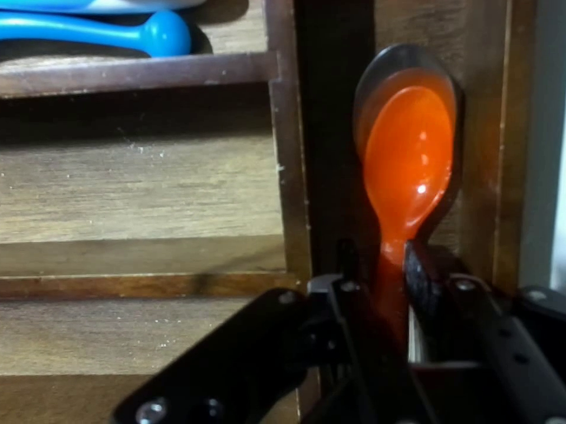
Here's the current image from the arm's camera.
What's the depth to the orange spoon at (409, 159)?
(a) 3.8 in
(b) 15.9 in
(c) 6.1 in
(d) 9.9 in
c

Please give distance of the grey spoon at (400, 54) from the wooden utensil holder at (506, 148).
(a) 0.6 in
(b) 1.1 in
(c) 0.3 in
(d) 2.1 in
d

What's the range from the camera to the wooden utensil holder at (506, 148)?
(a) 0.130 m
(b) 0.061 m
a

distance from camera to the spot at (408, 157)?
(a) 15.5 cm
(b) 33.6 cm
a

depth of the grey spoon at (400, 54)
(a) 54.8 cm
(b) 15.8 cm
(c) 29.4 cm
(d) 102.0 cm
b

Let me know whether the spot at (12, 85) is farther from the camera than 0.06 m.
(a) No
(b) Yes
b

